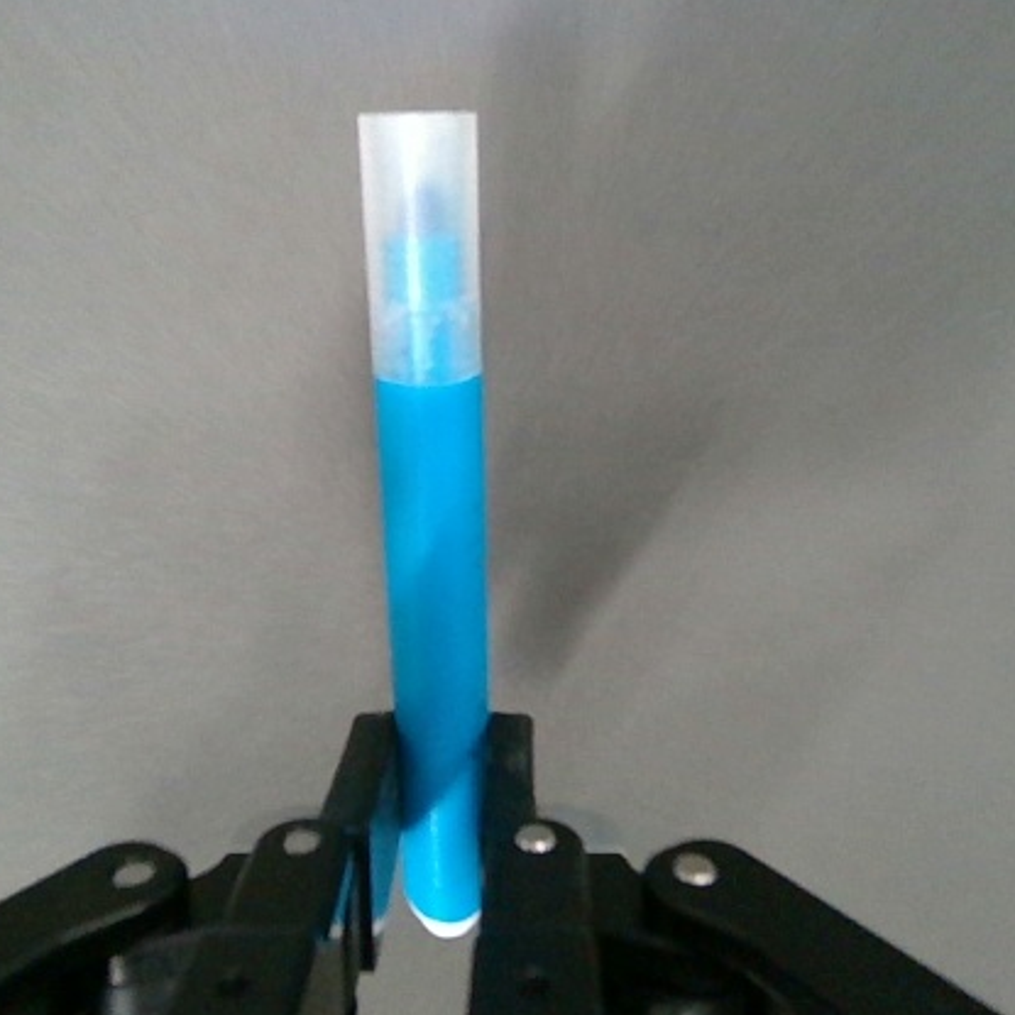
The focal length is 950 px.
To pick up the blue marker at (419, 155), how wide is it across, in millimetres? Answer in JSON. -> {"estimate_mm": 14}
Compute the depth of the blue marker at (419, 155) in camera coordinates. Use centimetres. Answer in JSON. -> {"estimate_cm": 11.7}
